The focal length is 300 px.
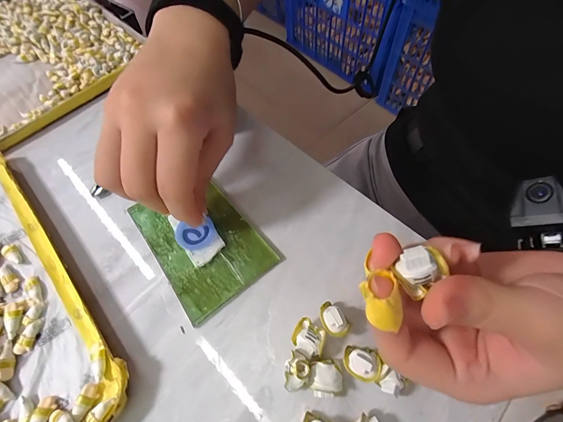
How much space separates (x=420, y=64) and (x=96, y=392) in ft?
4.09

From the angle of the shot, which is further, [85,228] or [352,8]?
[352,8]

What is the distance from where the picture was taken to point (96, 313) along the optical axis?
0.20 metres

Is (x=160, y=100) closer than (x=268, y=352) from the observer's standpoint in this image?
Yes

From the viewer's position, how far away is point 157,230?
22.1cm

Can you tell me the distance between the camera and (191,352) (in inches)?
7.24

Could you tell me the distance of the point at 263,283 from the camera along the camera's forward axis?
20.3 centimetres

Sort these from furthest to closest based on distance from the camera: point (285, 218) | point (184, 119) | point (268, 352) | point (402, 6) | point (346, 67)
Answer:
point (346, 67) → point (402, 6) → point (285, 218) → point (268, 352) → point (184, 119)

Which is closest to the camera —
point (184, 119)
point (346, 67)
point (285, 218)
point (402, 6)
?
point (184, 119)

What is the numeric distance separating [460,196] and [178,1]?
310mm

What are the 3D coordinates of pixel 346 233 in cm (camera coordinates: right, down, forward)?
(4.7, 1.6, 21.9)

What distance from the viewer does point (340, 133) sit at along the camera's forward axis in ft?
3.96

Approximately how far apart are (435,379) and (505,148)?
27.0 centimetres

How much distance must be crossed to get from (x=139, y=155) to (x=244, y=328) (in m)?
0.12

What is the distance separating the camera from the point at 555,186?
16.4 centimetres

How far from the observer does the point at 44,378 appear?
176 mm

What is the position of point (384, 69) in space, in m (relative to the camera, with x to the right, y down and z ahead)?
(0.404, -0.554, 1.181)

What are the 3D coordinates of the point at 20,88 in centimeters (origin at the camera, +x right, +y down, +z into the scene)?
(-26.4, -12.4, 30.5)

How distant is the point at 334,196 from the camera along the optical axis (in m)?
0.23

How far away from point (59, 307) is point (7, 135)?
17.2cm

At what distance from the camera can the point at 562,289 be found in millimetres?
117

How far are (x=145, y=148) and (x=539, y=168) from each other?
0.34m

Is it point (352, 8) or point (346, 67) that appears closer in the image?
point (352, 8)
